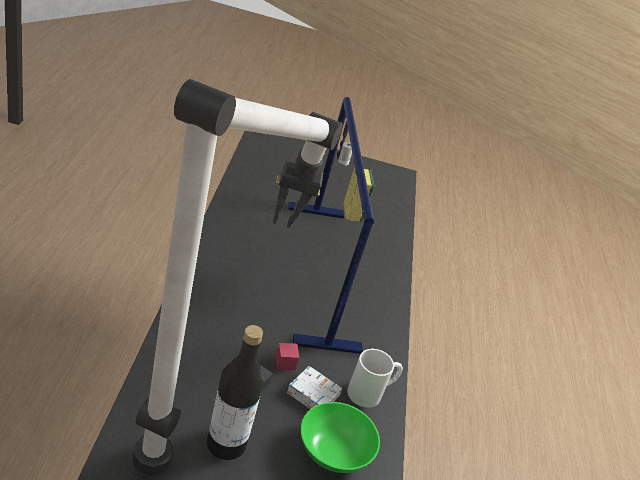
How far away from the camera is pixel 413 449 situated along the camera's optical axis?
262.6 centimetres

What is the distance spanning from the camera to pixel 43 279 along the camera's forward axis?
2.872 metres

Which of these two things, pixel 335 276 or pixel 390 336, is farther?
pixel 335 276

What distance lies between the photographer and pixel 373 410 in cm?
151.9

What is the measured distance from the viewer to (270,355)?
1.576m

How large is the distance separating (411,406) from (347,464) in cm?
144.7

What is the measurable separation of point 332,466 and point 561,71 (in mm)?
3861

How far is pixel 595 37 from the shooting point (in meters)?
4.352

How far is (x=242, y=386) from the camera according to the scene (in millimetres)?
1229

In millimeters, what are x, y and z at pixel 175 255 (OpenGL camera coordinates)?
(-200, -21, -999)

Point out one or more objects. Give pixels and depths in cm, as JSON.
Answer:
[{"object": "sponge", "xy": [354, 197], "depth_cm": 160.4}, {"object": "box", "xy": [313, 388], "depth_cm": 149.2}]

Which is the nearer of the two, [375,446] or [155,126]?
[375,446]

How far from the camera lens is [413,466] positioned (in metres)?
2.566

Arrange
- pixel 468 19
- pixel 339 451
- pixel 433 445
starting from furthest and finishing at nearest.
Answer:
pixel 468 19 > pixel 433 445 > pixel 339 451

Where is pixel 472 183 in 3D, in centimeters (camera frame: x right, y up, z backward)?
(91.1, 33.8, -430.9)

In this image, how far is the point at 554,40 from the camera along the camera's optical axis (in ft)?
14.822

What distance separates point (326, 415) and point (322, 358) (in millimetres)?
183

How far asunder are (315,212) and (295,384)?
66.6 centimetres
